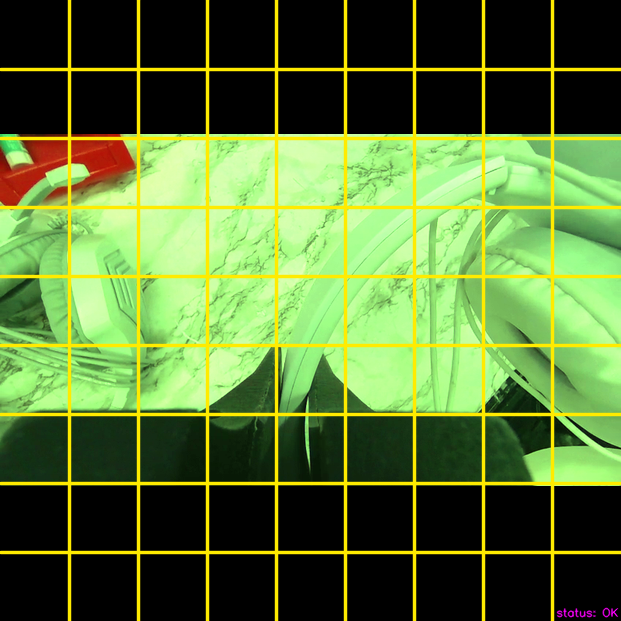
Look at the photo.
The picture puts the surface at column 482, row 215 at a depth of 45 centimetres.
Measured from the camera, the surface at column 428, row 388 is 40 centimetres away.
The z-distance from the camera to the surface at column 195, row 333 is 34 centimetres.
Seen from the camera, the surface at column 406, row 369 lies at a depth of 40 centimetres.
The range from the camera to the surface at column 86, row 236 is 26 centimetres.
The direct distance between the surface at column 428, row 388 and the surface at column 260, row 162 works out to 35 centimetres.
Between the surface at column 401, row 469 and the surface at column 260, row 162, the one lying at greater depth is the surface at column 260, row 162.
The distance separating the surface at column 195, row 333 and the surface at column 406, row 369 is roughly 25 centimetres.
